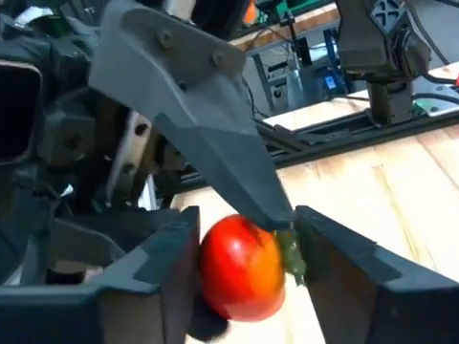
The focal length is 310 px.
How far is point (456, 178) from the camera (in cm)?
34.0
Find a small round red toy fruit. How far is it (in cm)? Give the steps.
Position in the image: (242, 272)
Edges: (200, 268), (281, 268)
Apparent span = 281 - 200 = 81 px
Real span ~ 2.4 cm
Distance = focal length * real span / apparent span = 310 * 2.4 / 81 = 9.2 cm
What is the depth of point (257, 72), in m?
2.640
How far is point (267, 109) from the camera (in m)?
2.792
